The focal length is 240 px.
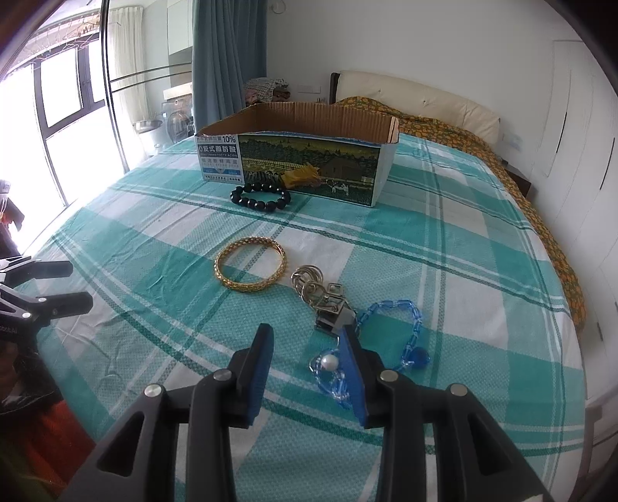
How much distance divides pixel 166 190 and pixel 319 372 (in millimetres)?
361

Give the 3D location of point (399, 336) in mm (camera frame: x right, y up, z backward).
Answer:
(73, -53, -166)

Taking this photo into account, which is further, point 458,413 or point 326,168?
point 326,168

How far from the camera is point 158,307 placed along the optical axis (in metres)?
0.180

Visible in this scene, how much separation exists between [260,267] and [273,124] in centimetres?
36.8

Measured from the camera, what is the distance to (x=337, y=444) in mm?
113

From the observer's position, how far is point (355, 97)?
1717mm

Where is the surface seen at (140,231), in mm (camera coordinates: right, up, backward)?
(-219, 47, -258)

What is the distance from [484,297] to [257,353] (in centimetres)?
22.2

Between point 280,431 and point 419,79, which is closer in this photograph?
point 280,431

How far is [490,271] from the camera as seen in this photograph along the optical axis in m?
0.212

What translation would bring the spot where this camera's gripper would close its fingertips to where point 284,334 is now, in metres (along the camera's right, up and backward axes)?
(-0.016, -0.013, -0.039)

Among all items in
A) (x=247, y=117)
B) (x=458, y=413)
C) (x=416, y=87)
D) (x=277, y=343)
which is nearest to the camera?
(x=458, y=413)

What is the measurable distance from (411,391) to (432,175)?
43.8 cm

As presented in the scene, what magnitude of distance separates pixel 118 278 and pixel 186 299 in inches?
4.05

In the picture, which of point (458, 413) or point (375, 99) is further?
point (375, 99)

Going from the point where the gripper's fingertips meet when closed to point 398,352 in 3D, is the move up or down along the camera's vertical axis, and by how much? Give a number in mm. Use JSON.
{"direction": "down", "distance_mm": 26}

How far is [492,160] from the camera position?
1.419 metres

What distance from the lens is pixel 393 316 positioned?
17.9 cm

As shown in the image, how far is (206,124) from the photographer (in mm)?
1533

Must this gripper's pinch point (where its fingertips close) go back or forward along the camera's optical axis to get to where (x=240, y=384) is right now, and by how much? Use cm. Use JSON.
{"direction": "back", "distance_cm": 5.6}

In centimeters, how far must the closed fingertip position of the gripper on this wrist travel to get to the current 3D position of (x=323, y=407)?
5.4

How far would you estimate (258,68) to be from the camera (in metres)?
1.926

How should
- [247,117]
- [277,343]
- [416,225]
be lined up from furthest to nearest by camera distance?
[247,117]
[416,225]
[277,343]

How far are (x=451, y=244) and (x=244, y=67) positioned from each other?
266.8cm

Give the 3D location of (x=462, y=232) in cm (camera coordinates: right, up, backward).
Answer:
(20.9, 4.6, -26.1)

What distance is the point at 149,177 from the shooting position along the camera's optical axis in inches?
15.13
